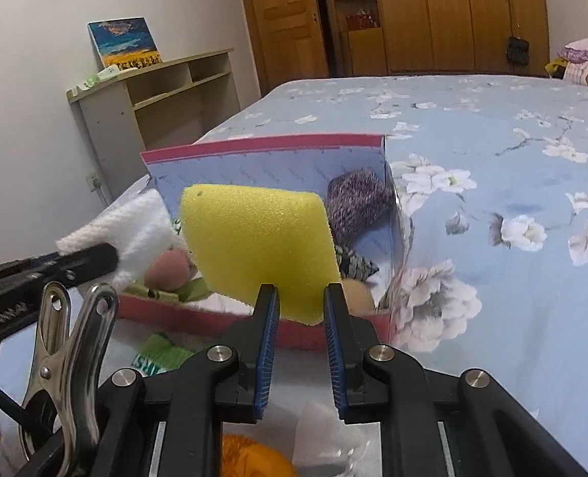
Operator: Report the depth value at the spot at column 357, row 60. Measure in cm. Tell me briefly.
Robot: In camera coordinates, the spot at column 357, row 60 has a depth of 255.2 centimeters.
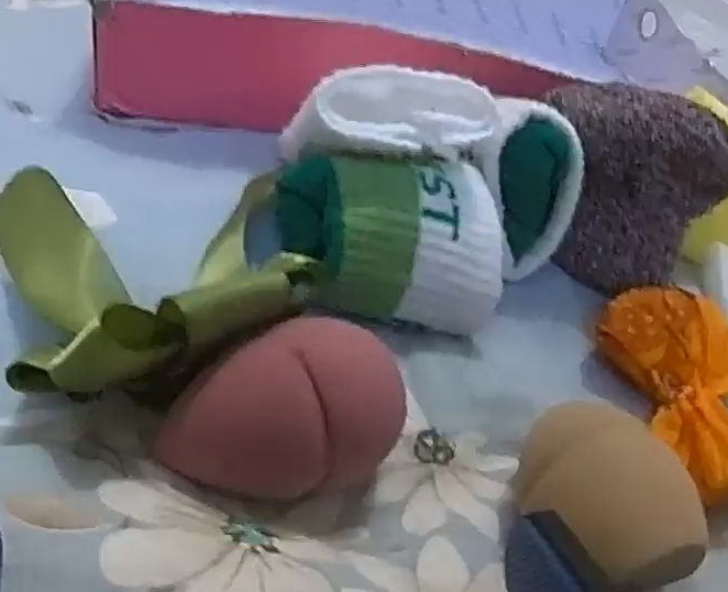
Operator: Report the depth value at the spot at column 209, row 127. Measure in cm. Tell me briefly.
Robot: In camera coordinates, the spot at column 209, row 127 has a depth of 24.1 centimeters.
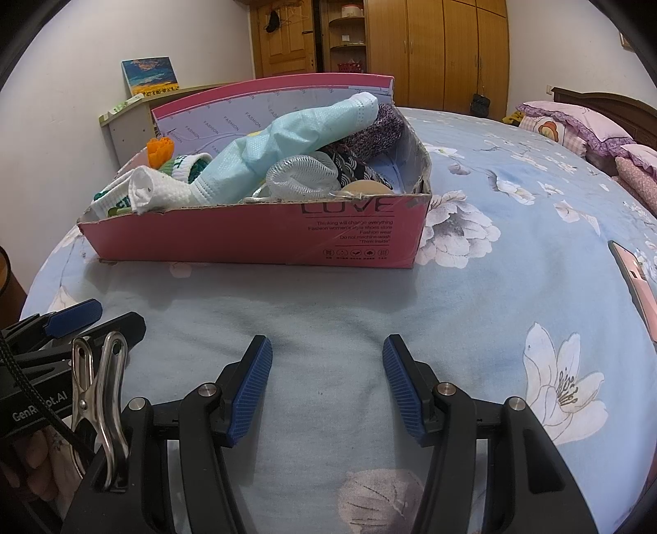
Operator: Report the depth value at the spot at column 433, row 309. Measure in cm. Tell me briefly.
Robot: In camera coordinates, the spot at column 433, row 309 has a depth of 12.2 centimeters.
